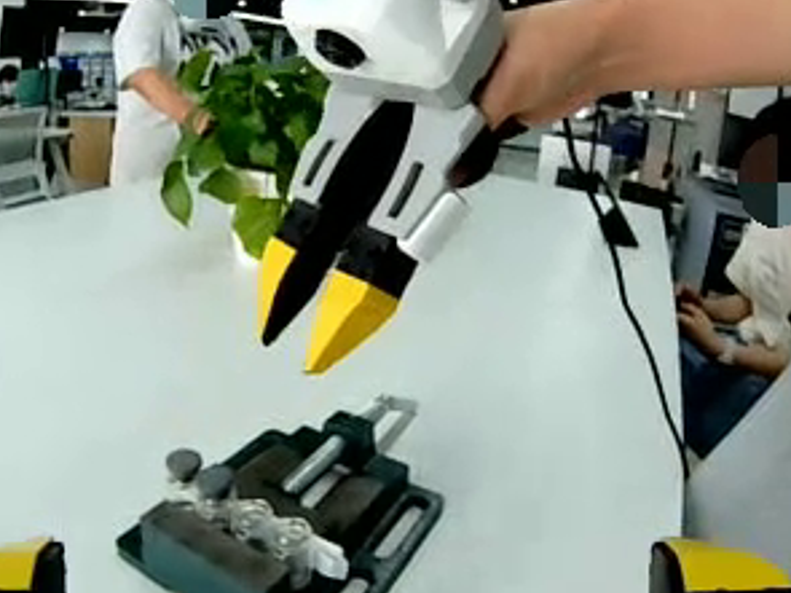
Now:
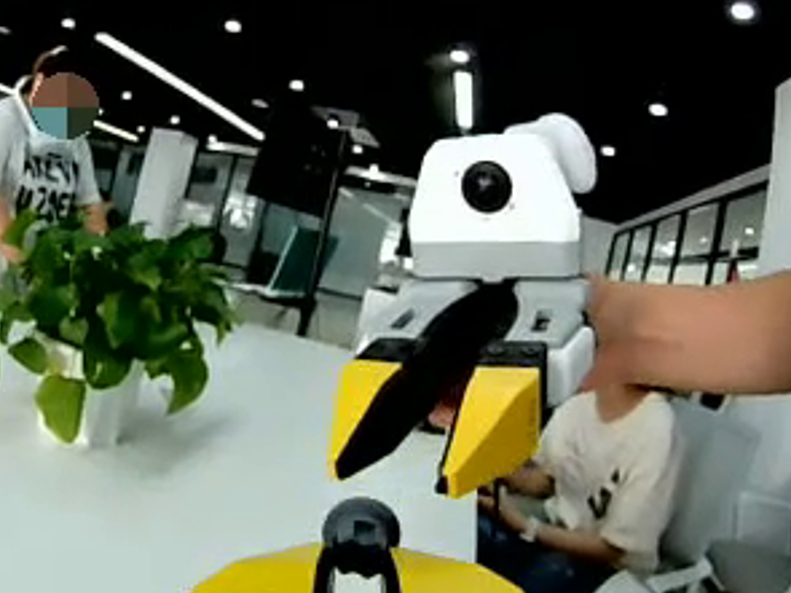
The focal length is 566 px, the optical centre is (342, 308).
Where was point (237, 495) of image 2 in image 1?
[441, 299]
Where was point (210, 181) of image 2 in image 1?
hidden
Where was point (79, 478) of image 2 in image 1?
hidden
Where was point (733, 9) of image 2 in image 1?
out of view
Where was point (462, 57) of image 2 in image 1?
out of view
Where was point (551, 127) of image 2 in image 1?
moved
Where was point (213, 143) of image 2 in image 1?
hidden
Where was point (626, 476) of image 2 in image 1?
out of view
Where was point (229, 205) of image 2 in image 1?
hidden
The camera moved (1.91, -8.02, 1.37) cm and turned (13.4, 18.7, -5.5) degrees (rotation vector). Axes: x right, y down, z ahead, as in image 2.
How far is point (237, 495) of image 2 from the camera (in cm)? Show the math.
Match in image 1: (441, 299)
Lens distortion: too large to triangulate
Depth by eye ~ 67.2 cm
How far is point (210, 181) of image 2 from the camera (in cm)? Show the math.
Match in image 1: hidden, so can't triangulate
Depth by eye ~ 545.7 cm
